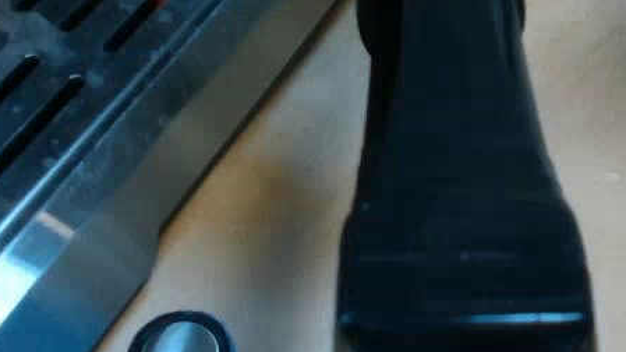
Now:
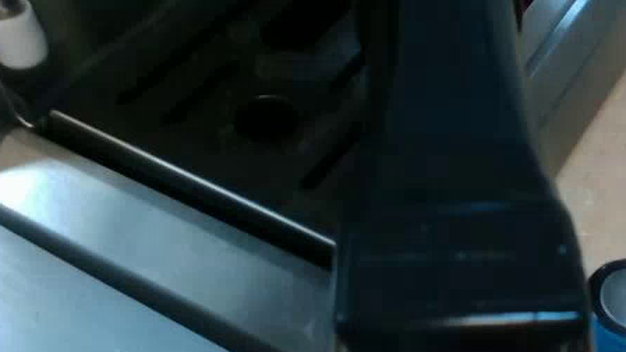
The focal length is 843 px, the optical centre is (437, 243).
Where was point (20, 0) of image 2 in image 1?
out of view
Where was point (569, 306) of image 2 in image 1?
on the gripper
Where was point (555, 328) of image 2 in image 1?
on the gripper
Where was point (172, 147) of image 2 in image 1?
out of view
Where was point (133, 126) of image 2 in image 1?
out of view
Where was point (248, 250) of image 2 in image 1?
out of view
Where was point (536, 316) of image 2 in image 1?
moved
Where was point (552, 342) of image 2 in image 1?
on the gripper
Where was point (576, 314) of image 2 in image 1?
on the gripper
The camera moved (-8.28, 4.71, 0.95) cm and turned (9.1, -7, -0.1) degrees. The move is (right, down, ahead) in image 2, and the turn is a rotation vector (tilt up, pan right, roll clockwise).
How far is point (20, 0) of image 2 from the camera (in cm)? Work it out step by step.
Same point in image 1: out of view, so can't triangulate
Depth by eye ≈ 21.8 cm
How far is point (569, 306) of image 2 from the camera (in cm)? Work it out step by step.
Same point in image 1: it moves with the camera, so can't triangulate
Depth by eye ≈ 8.0 cm
